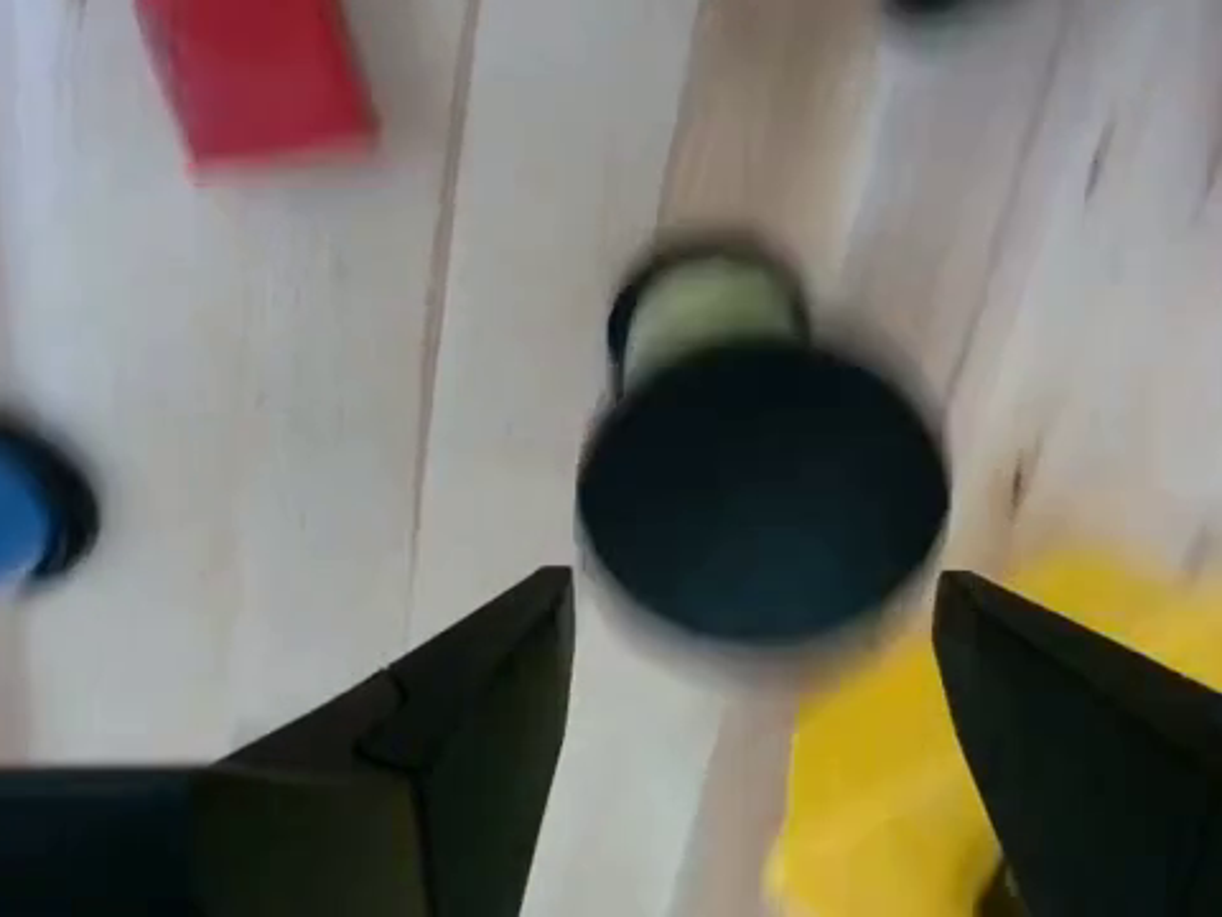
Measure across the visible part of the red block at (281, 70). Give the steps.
Actual size ≈ 3.6 cm
Endpoints: (164, 86), (353, 61)
Size in the image = √((353 − 164)² + (86 − 61)²) = 191 px
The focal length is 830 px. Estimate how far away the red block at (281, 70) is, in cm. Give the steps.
Distance from the camera = focal length × actual size ÷ size in the image = 830 × 3.6 ÷ 191 = 15.6 cm
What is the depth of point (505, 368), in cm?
19.4
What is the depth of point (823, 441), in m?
0.098
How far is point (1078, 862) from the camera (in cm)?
7.5
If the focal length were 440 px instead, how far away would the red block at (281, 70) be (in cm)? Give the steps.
Distance from the camera = focal length × actual size ÷ size in the image = 440 × 3.6 ÷ 191 = 8.3 cm
